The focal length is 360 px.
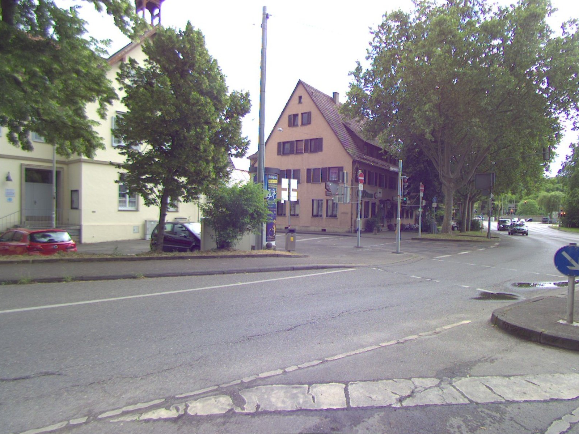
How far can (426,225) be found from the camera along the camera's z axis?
36.6m

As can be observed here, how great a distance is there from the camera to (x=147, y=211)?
78.4 feet

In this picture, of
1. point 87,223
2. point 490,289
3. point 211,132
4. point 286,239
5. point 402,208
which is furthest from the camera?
point 402,208

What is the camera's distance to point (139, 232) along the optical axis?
23.5 m

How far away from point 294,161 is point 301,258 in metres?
25.6

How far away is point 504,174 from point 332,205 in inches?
887

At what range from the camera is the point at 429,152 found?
33.5 meters

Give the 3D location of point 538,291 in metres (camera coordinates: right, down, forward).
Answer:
(5.37, 1.55, 7.33)

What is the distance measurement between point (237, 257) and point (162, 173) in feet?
10.3

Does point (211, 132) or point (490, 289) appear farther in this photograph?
point (211, 132)

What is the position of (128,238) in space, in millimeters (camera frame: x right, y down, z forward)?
(-9780, 1273, 22424)

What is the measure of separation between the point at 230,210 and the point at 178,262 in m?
3.38

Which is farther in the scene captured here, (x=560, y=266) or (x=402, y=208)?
(x=402, y=208)

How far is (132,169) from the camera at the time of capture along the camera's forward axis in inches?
507

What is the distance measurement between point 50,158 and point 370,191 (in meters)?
25.8

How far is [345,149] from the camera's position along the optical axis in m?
32.2

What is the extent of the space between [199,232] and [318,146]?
22.2 metres

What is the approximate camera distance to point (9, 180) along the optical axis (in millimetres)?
20893

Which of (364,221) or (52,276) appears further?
(364,221)

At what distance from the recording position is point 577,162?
229ft

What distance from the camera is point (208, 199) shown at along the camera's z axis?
12.6 m

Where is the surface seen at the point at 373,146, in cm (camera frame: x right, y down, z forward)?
(909, -730, 3799)

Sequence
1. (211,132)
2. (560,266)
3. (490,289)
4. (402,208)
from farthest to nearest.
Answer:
1. (402,208)
2. (211,132)
3. (490,289)
4. (560,266)
